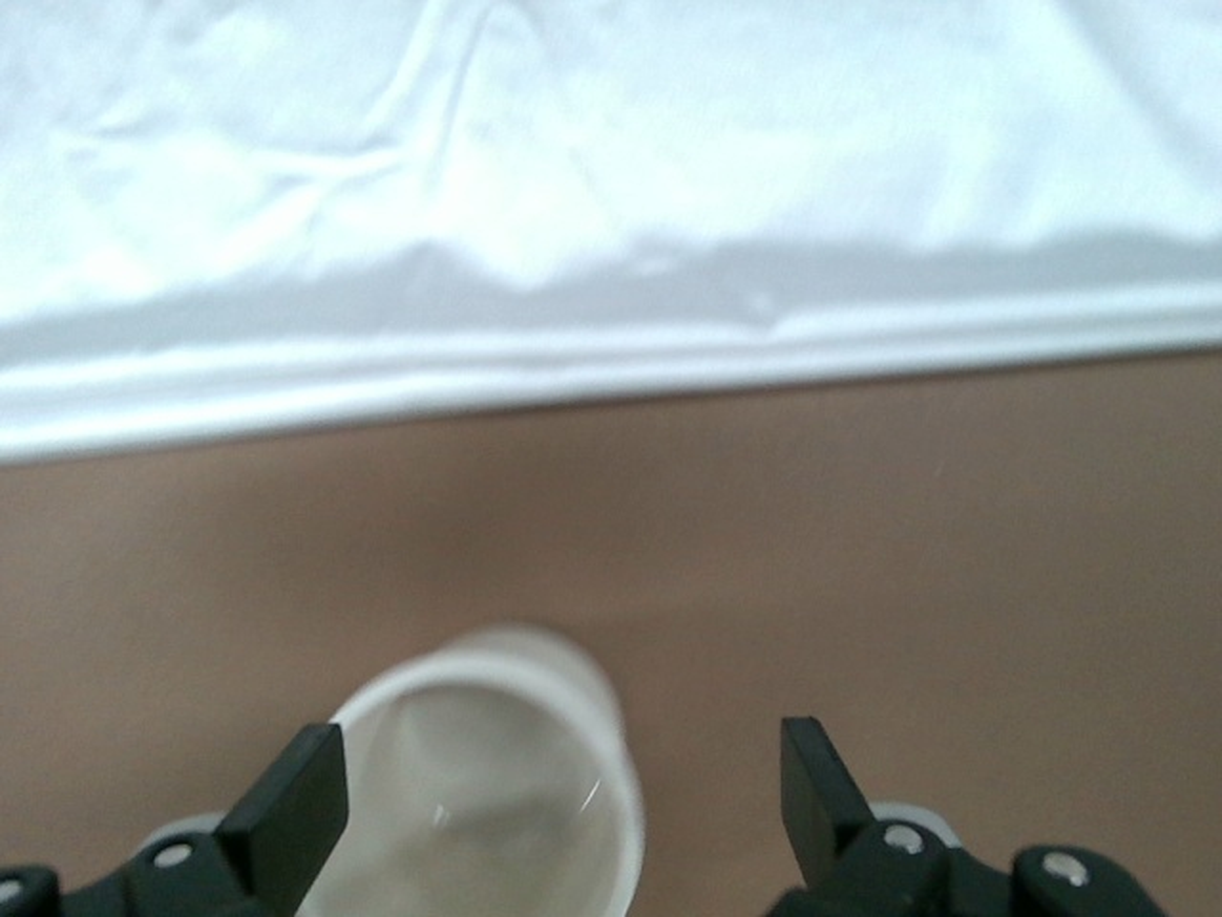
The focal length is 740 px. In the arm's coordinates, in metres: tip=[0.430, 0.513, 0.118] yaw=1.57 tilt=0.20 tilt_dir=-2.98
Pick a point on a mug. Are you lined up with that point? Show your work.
Mug: at (487, 793)
Where the gripper would land: (595, 644)
Gap right in the image ≈ -0.042 m
Gap up in the image ≈ -0.055 m
Image right, in the arm's axes = (cos(yaw), sin(yaw)) = (cos(1.57), sin(1.57)) = (0.001, 1.000)
Image up, in the arm's axes = (-sin(yaw), cos(yaw)) = (-1.000, 0.001)
Move = gap right × image right + gap up × image up = -0.042 × (0.001, 1.000) + (-0.055) × (-1.000, 0.001) = (0.055, -0.042) m
Goal = tip + move = (0.430, 0.513) + (0.055, -0.042) = (0.485, 0.471) m
Distance to move = √(0.055² + (-0.042)²) = 0.069 m
Lined up (within 0.02 m)? 0.069 ≥ 0.02, so no
